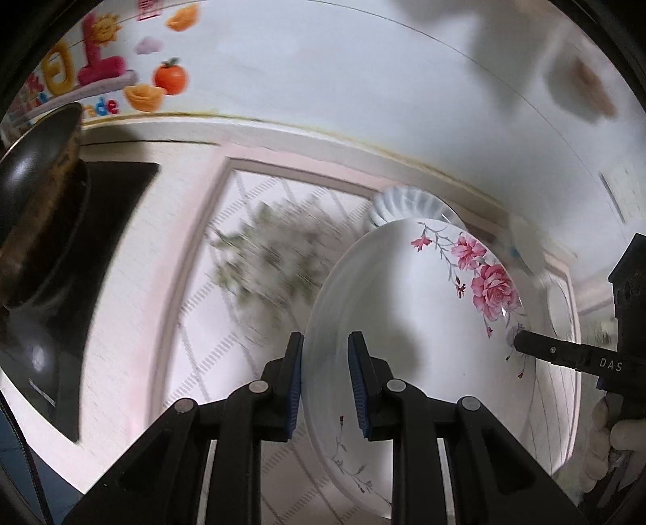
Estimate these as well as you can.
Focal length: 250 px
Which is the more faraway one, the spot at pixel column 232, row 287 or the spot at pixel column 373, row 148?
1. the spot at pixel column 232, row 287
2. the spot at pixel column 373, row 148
2. the spot at pixel column 373, row 148
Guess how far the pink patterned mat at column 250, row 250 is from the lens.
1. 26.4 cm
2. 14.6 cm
1. 26.4 cm
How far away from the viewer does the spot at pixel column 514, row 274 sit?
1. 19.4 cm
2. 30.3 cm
2. 30.3 cm
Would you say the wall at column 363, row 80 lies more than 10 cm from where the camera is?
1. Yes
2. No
1. Yes
